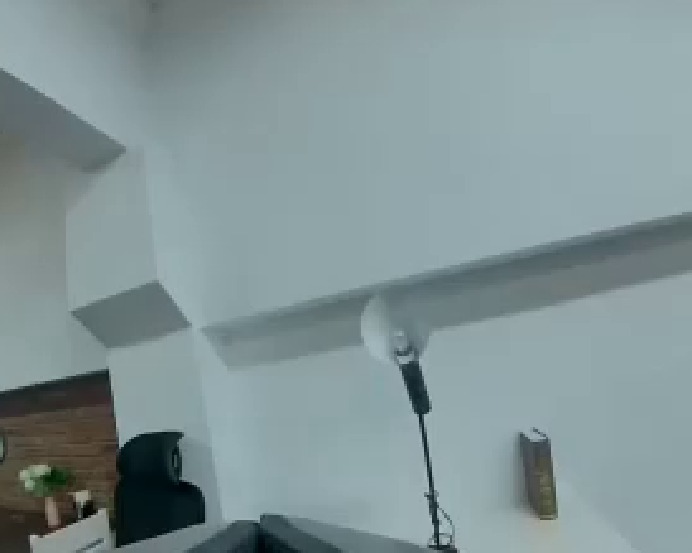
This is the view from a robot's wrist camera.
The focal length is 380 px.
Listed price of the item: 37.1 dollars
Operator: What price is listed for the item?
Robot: The listed price is 37.1 dollars.
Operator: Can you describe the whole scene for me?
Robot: The photo shows a tilted view of a room with large pale walls and a long ledge or beam running across them. A floor or desk lamp with a round bulb and a standing book are in front of the wall. On the left there is a black high-backed chair, a vase of flowers and a brick wall.
Operator: What's the camera's distance to the lamp seen at 397,342?
Robot: 81.6 centimeters
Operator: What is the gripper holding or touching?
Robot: Nothing that can be seen
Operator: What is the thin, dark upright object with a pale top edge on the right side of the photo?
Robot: A book
